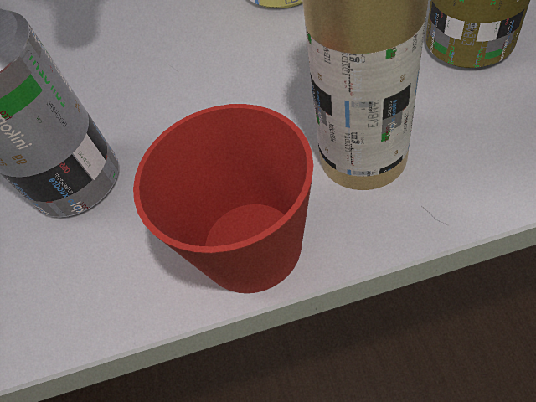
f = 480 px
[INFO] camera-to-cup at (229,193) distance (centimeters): 29.9
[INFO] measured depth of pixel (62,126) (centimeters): 28.0
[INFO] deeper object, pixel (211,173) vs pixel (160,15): pixel (160,15)
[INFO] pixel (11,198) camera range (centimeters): 35.0
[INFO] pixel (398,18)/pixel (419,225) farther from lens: pixel (419,225)
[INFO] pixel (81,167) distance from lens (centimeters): 30.4
